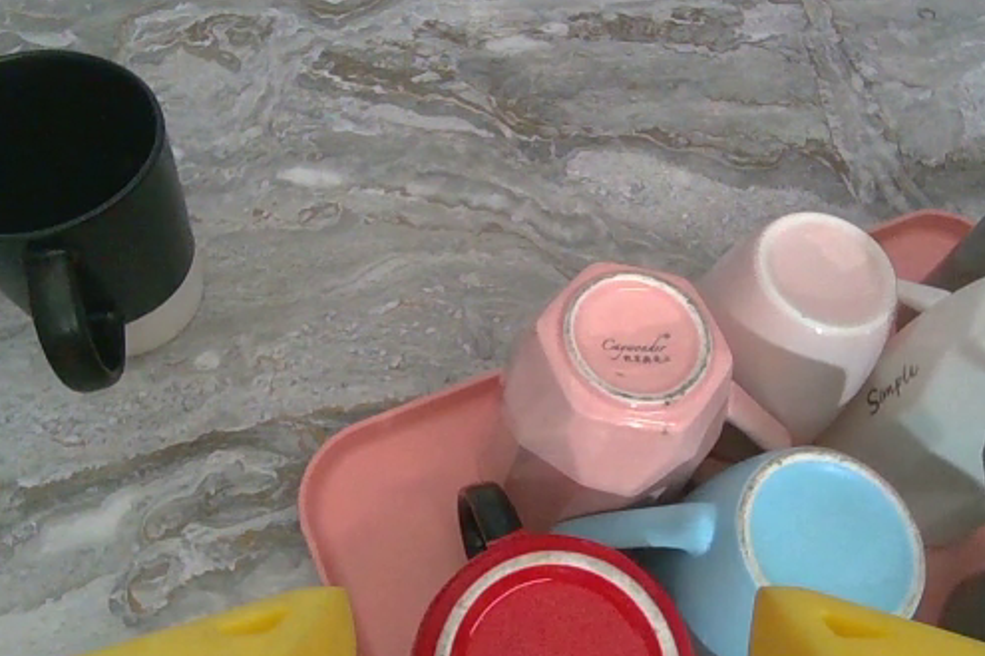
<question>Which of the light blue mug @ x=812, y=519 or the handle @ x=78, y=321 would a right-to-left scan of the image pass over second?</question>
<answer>the handle</answer>
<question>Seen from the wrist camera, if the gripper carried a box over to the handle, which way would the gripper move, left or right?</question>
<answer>left</answer>
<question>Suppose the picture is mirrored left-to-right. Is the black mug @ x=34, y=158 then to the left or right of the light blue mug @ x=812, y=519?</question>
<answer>right</answer>
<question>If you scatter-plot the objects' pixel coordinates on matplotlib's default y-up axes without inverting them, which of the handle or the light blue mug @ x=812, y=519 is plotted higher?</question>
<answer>the light blue mug</answer>
